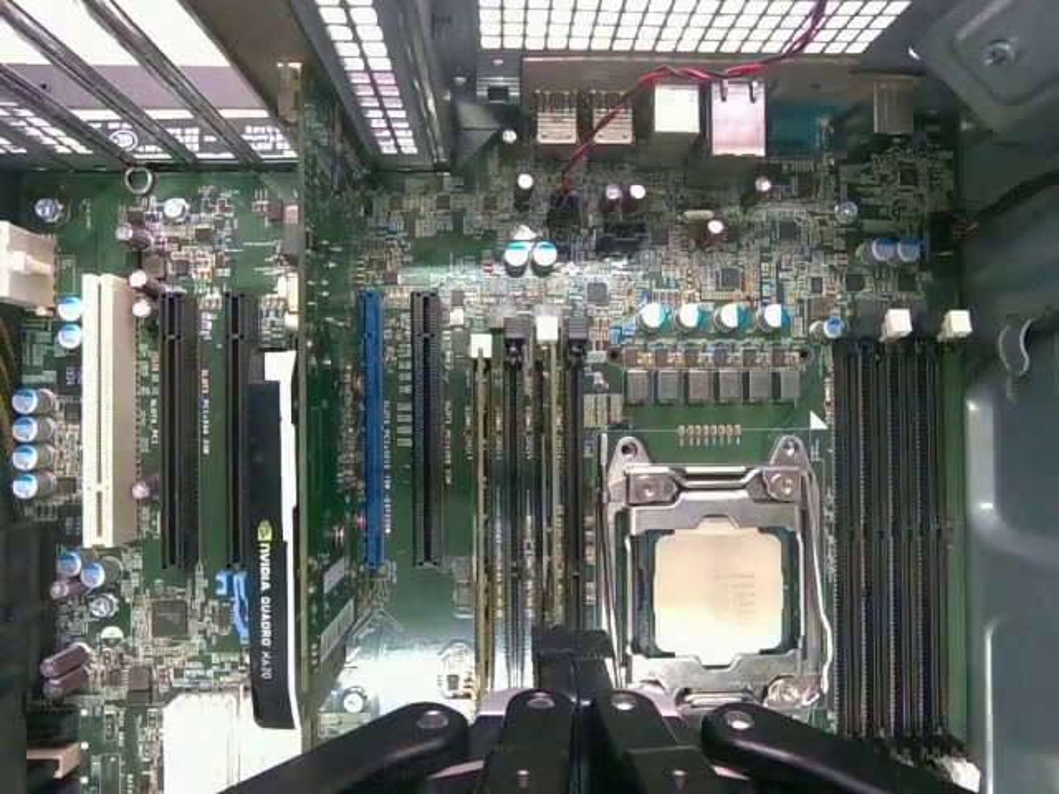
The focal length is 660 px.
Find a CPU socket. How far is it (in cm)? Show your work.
Location: (715, 611)
Edges: (604, 578), (821, 575)
Span in pixels = √((821 − 604)² + (578 − 575)²) = 217 px
Actual span ≈ 7.4 cm
Depth = focal length × actual span / span in pixels = 660 × 7.4 / 217 = 22.5 cm
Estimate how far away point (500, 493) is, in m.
0.219
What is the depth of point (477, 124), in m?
0.218
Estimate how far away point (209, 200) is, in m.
0.219
